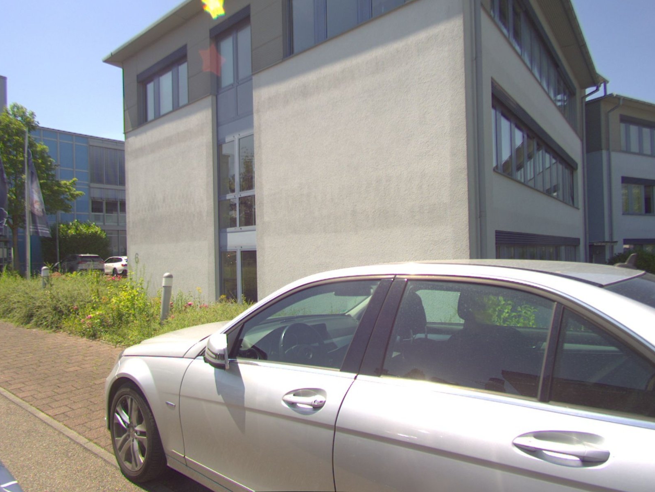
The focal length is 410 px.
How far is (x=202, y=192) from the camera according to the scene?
492 inches

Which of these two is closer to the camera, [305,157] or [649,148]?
[305,157]

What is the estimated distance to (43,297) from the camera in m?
8.62

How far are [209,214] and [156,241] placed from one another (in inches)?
127

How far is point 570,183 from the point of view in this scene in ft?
64.7

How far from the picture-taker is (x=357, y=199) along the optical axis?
29.6 ft

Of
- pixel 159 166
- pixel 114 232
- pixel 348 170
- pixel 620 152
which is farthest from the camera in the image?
pixel 114 232

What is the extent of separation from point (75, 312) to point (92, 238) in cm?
2604

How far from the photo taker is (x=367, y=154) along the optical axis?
887 centimetres

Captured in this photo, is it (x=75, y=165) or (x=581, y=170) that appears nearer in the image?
(x=581, y=170)

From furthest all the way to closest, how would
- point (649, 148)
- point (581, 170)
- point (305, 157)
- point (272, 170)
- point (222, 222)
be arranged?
point (649, 148)
point (581, 170)
point (222, 222)
point (272, 170)
point (305, 157)

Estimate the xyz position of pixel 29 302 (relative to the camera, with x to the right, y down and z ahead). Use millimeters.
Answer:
(-6589, 1225, 8618)

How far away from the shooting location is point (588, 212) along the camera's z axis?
2221 cm

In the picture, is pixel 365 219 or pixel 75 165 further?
pixel 75 165

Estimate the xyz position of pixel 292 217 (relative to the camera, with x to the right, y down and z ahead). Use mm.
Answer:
(-890, -691, 10196)

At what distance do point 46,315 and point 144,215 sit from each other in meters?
7.42

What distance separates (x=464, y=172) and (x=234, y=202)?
7298mm

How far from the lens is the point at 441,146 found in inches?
310

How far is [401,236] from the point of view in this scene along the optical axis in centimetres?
837

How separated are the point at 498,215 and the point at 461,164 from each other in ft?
6.14

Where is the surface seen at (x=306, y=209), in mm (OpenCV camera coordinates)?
(-534, -852, 9907)

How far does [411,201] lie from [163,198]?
9308mm

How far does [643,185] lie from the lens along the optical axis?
23.5 metres
